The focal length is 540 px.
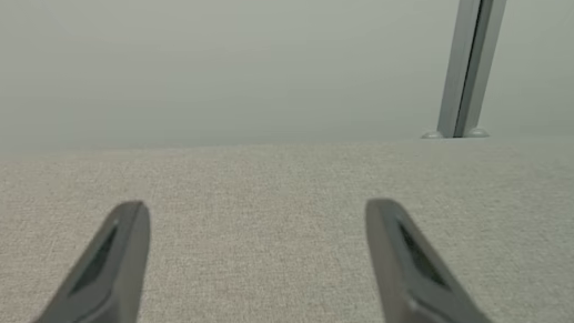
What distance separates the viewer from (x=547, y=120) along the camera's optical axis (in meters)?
0.852

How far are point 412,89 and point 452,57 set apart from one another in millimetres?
71

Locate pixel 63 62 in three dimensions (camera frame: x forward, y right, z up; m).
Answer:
(0.732, -0.303, 0.133)

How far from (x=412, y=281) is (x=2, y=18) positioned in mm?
753

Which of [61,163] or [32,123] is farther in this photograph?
[32,123]

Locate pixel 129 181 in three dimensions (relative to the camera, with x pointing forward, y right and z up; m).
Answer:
(0.432, -0.127, -0.017)

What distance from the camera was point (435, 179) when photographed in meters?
0.434

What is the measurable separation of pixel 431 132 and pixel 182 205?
54.0cm

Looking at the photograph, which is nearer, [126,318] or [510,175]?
[126,318]

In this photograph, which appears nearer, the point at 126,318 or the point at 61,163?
the point at 126,318

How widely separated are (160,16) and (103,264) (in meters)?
0.677

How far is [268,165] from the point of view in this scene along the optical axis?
459mm

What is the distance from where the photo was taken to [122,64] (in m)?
0.742

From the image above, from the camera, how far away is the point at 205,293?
308 millimetres

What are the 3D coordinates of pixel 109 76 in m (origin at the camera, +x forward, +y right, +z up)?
(0.747, -0.246, 0.117)

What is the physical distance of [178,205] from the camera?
1.300 feet

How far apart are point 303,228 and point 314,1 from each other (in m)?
0.444

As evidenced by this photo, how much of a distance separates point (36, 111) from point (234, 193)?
0.479 m

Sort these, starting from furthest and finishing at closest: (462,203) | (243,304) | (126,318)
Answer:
(462,203)
(243,304)
(126,318)

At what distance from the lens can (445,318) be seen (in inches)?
2.98

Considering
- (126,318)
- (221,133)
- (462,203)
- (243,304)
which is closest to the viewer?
(126,318)

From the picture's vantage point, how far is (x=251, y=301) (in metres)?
0.303

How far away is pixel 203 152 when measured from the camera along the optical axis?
0.488m
